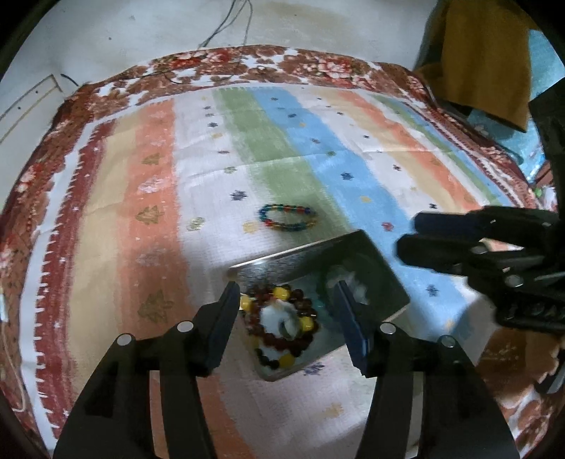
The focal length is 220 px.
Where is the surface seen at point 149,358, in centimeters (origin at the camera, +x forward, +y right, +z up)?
(5.9, -5.1, -4.7)

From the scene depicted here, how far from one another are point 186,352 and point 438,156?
2.360 ft

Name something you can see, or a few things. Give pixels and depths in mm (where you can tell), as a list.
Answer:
- multicolored bracelet (287, 218)
- metal tray (293, 256): 196 mm
- striped floral bedspread (148, 198): 278 mm
- red-and-yellow bracelet (279, 327)
- striped bedsheet (141, 230): 245 mm

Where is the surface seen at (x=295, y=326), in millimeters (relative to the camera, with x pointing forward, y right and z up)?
(201, 9, -93)

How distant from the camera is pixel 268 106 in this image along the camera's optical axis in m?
0.497

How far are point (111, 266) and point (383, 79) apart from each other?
1.302m

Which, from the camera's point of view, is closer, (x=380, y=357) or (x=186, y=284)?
(x=380, y=357)

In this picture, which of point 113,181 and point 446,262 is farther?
point 113,181

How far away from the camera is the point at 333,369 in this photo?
0.184 m

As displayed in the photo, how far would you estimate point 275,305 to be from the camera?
21.6 cm

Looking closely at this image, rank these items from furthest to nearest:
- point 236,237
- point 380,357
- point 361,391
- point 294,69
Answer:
1. point 294,69
2. point 236,237
3. point 361,391
4. point 380,357

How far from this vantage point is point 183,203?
0.282 m

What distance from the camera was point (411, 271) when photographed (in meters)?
0.260

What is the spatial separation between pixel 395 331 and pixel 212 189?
297 millimetres

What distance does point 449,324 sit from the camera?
0.719ft

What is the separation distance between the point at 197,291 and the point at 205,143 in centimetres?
28.8

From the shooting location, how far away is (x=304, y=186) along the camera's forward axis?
33.3cm

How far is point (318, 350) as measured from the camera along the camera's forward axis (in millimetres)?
196
